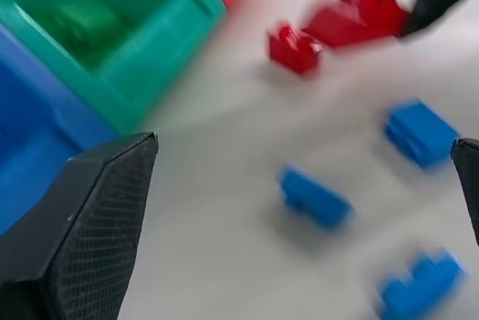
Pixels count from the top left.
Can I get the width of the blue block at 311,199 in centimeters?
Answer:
The blue block at 311,199 has a width of 1.4 cm.
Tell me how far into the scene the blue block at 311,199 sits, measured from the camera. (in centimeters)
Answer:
The picture puts the blue block at 311,199 at a depth of 18.7 cm.
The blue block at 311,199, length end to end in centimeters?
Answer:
The longest measurement of the blue block at 311,199 is around 3.2 cm.
